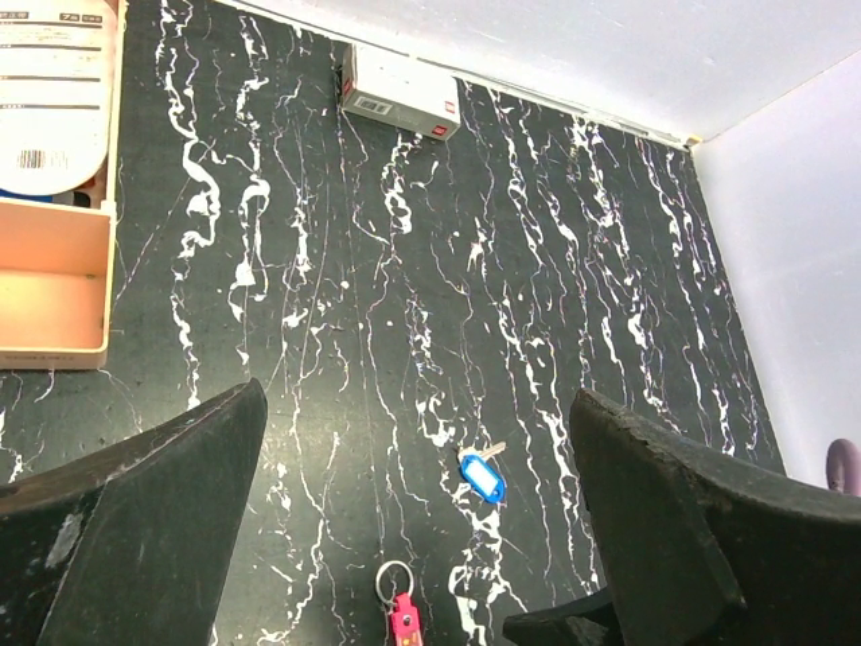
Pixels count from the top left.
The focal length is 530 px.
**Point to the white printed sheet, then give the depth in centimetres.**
<47, 94>, 31.7 centimeters

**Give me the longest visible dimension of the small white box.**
11.6 centimeters

